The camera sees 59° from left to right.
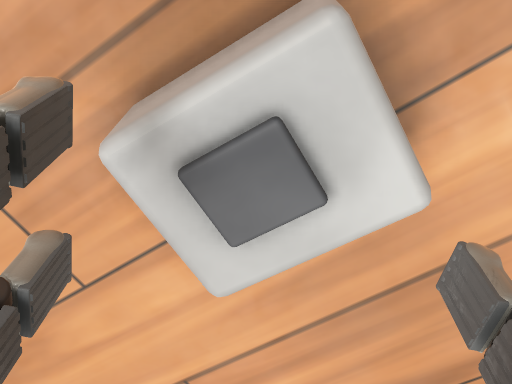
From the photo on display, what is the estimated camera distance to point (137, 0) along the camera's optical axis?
0.717 ft

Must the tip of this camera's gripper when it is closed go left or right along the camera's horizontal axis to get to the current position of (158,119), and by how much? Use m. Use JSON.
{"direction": "left", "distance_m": 0.043}

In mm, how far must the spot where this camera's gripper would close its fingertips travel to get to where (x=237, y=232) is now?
49

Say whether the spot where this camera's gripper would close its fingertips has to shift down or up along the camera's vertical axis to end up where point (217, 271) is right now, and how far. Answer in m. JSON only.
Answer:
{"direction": "down", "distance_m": 0.027}

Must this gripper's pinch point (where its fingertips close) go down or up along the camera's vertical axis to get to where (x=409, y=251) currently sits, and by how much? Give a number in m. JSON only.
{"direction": "down", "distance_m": 0.025}

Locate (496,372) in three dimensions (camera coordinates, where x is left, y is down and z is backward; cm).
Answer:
(-6.4, 4.8, -12.1)

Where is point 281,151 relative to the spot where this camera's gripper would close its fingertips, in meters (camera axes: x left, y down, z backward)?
(-0.007, -0.028, -0.027)

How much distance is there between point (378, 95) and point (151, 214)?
0.11 meters

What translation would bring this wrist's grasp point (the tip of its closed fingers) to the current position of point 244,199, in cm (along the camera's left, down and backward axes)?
(0.8, -0.9, -3.9)

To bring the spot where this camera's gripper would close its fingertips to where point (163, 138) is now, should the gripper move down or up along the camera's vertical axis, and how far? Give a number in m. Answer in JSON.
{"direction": "up", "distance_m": 0.034}

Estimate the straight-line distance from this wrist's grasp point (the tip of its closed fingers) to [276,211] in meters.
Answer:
0.04

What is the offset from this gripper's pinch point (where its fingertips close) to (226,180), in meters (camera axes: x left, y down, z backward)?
(0.015, -0.017, -0.035)

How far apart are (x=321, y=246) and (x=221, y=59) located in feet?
0.31

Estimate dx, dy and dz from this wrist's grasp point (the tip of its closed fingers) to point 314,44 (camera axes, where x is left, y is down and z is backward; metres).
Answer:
(-0.019, -0.066, -0.014)

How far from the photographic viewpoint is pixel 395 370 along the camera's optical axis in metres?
0.34

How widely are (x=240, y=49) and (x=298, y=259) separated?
99mm

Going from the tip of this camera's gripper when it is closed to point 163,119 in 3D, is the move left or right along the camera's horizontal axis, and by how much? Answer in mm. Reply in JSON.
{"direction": "left", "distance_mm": 40}

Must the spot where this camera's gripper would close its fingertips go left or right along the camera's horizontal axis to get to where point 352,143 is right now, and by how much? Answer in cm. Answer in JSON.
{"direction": "right", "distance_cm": 3.7}

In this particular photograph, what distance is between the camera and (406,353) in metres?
0.33

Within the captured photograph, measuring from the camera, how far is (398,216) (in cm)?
20.3
